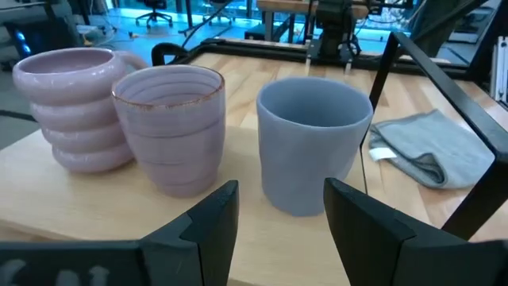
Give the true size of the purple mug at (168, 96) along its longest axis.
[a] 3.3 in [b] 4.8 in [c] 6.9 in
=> b
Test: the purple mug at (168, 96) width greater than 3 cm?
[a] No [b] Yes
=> b
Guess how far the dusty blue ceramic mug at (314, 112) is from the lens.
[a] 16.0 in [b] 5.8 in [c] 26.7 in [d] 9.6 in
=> d
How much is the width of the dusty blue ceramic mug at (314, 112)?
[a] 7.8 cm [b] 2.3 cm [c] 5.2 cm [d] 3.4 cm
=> a
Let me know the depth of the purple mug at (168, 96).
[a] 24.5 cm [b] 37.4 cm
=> a
